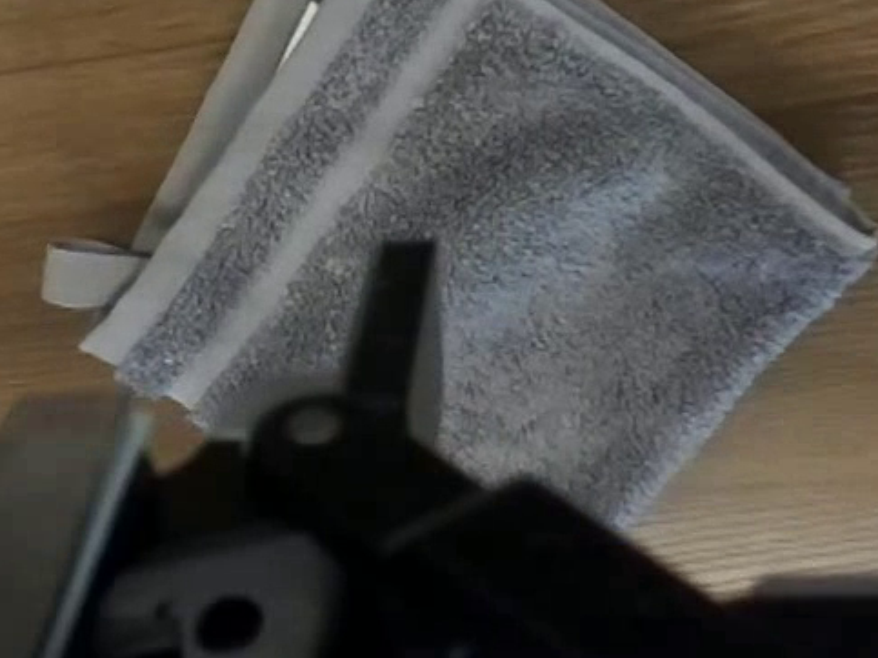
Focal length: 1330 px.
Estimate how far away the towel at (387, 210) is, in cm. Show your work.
Real span ≈ 17.6 cm
Edges: (214, 85), (704, 440)
Span in the image = √((704 - 214)² + (440 - 85)²) = 605 px
Depth = focal length · real span / span in the image = 1330 · 17.6 / 605 = 38.7 cm
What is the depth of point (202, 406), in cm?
41.4
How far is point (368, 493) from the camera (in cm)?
10.7
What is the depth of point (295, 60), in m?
0.373
